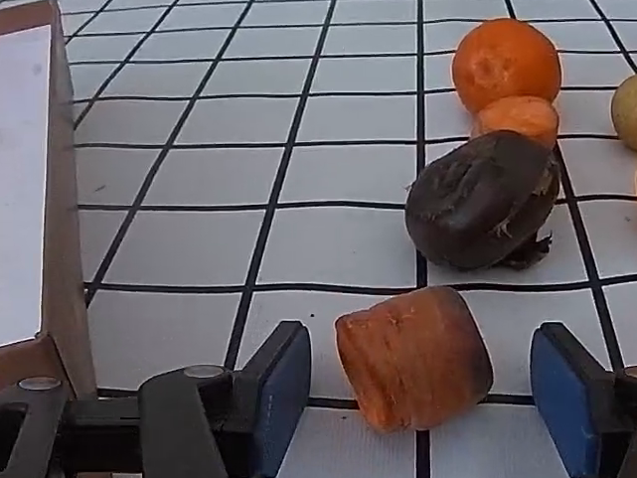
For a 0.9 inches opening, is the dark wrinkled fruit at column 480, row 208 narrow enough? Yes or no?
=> no
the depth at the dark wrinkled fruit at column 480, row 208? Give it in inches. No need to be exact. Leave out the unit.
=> 7
